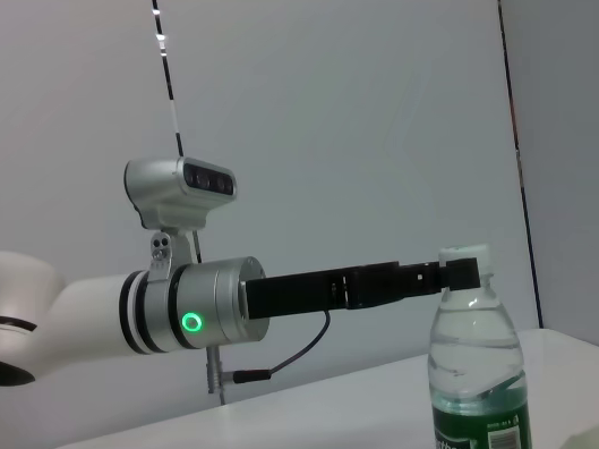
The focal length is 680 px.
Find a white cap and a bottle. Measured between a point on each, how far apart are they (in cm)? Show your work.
White cap: pixel (470, 252), depth ≈ 42.1 cm
Bottle: pixel (478, 389), depth ≈ 41.4 cm
Difference in the image plane ≈ 8.2 cm
Depth difference = 42.1 - 41.4 = 0.7 cm
Total distance = √(difference in the image plane² + depth difference²) = √(8.2² + 0.7²) = 8.2 cm
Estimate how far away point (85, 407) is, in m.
0.747
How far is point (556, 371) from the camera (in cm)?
70.3
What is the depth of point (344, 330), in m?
0.828
